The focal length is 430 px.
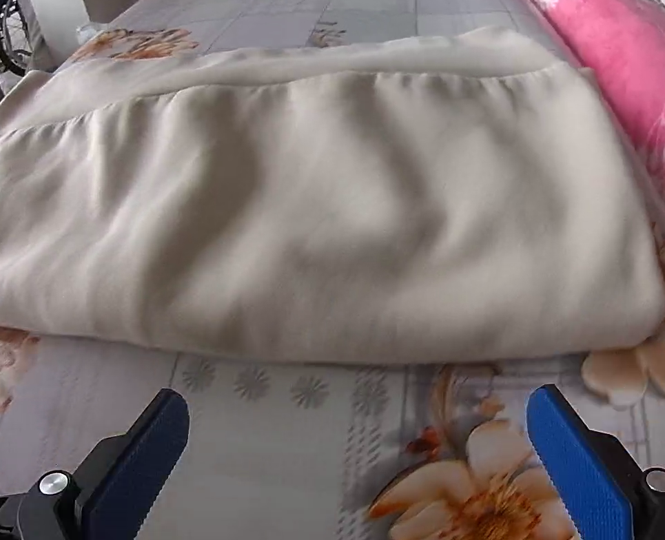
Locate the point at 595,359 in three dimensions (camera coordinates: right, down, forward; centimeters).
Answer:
(10.9, 3.7, 15.0)

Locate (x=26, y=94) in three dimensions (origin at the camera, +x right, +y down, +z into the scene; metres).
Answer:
(-0.288, -0.163, 0.294)

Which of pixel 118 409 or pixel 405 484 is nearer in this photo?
pixel 405 484

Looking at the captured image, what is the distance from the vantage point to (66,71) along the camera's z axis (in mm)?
296

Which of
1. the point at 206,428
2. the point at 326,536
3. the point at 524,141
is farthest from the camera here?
the point at 524,141

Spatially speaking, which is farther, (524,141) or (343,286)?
(524,141)

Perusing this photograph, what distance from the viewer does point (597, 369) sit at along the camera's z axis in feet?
0.484

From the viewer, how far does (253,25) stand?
393 millimetres

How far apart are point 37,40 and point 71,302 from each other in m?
1.835

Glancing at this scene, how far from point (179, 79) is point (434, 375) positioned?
0.756 ft

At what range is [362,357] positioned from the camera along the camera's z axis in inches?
6.37

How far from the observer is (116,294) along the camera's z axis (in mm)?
163

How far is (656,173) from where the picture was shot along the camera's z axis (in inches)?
9.08

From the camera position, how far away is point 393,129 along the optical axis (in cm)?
20.2

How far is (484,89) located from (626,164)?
9.4cm

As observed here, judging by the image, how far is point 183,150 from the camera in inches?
8.03

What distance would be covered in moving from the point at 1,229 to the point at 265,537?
236mm

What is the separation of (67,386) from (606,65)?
0.475 m

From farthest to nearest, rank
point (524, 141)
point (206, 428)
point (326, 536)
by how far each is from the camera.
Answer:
point (524, 141), point (206, 428), point (326, 536)

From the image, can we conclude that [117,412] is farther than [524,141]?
No

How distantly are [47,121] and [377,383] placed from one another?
29.4 cm

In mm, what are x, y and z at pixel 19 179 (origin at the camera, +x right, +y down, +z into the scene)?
(-214, -62, 226)

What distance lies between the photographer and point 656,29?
0.295 meters
